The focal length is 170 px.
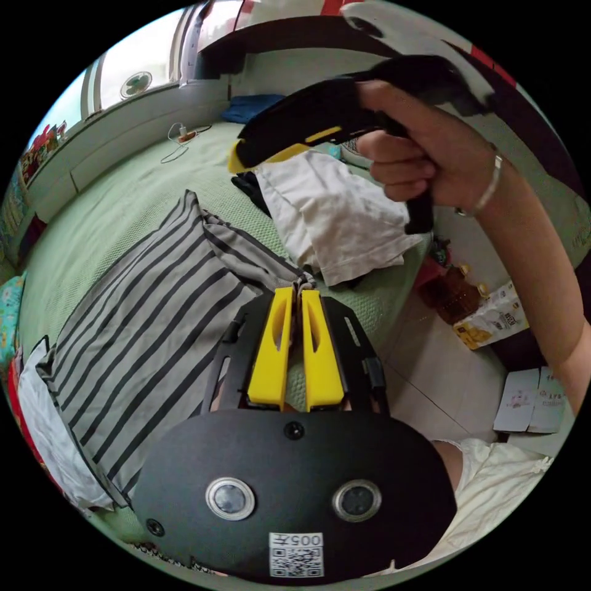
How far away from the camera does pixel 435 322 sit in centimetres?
112.6

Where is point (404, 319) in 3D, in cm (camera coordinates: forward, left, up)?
(110.2, -75.7, -13.3)

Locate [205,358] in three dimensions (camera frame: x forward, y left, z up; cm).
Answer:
(23.7, 14.4, -9.0)

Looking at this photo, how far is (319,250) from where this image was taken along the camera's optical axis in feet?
0.929

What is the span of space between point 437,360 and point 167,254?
158.9cm

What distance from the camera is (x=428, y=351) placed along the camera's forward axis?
1.020 meters

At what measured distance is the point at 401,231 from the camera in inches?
13.47

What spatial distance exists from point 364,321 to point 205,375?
0.286 m

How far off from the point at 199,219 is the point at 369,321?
1.298ft

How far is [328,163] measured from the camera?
397 millimetres

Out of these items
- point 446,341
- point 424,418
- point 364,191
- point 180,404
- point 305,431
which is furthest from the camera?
point 446,341

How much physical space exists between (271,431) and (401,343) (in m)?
1.236

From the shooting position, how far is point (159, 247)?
29.8cm

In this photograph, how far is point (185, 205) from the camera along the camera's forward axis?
12.73 inches

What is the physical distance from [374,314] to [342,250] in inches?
5.59

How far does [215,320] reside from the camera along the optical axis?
0.260 metres

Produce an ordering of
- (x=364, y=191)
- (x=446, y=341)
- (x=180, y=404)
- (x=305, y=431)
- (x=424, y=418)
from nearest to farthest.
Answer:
(x=305, y=431)
(x=180, y=404)
(x=364, y=191)
(x=424, y=418)
(x=446, y=341)

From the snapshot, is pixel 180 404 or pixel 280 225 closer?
pixel 180 404

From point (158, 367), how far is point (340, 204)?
416 mm

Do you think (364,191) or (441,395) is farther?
(441,395)

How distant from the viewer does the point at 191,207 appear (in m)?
0.304

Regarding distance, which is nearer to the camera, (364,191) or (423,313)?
(364,191)

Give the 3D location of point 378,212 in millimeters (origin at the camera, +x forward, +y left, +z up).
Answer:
(311, -167, 185)
